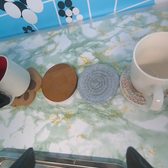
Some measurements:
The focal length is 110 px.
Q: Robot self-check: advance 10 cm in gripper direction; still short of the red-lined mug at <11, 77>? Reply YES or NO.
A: YES.
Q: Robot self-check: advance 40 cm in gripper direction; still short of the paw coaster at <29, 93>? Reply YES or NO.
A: NO.
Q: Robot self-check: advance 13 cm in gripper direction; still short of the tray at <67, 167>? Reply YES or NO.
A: NO.
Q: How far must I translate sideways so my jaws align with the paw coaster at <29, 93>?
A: 14.9 cm to the left.
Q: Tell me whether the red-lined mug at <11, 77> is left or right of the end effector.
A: Left.
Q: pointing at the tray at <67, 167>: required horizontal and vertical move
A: 2.4 cm to the left, 17.1 cm down.
